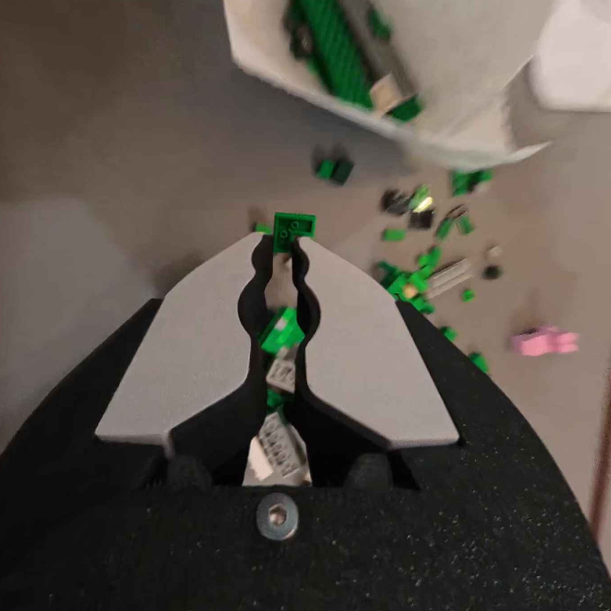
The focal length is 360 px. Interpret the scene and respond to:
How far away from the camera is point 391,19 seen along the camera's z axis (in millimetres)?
191

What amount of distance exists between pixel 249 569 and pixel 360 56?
0.773 ft

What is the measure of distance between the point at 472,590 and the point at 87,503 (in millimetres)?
53

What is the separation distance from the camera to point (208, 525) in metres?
0.05

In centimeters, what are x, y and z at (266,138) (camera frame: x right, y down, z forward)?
(-2.8, -11.5, 23.2)

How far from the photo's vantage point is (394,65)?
204 mm

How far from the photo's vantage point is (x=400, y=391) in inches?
2.97

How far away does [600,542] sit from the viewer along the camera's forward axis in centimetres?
42.7

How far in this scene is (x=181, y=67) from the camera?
205mm

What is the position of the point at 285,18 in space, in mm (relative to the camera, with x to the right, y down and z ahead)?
(-12, -160, 182)

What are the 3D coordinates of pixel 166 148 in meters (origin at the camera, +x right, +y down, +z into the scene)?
(-0.090, -0.102, 0.213)

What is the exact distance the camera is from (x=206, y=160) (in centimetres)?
22.2

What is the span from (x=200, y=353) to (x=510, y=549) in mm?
60

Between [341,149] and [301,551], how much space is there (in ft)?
0.82

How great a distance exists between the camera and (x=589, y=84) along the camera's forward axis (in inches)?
11.99

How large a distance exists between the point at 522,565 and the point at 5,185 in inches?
10.44

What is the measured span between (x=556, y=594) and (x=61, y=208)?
25.2 centimetres

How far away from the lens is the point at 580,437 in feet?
1.28
